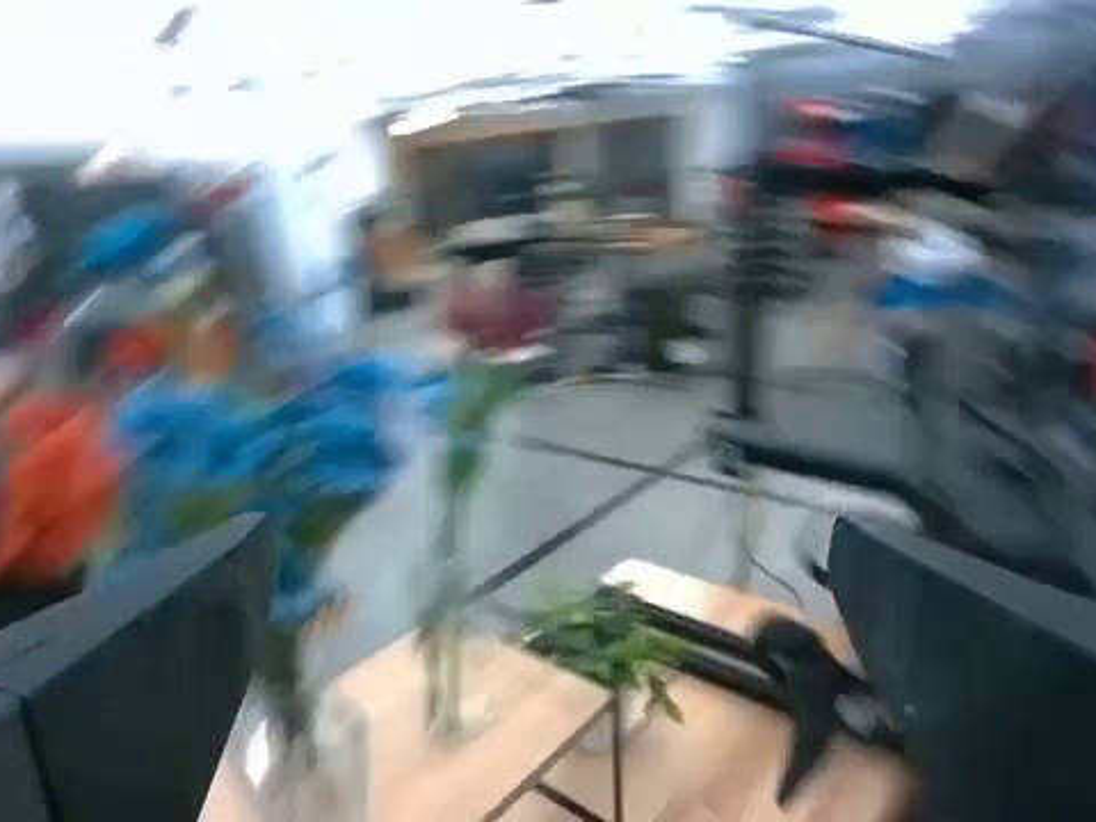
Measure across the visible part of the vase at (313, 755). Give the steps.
Real span ≈ 7.5 cm
Opposite edges: (243, 755), (368, 755)
Apparent span = 368 - 243 = 125 px
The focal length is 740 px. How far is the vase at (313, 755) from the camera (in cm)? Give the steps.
Depth = focal length × real span / apparent span = 740 × 7.5 / 125 = 44.4 cm
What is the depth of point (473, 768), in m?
0.515
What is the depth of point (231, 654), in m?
0.092
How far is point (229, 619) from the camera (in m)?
0.090
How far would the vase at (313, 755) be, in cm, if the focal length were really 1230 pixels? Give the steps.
Depth = focal length × real span / apparent span = 1230 × 7.5 / 125 = 73.8 cm
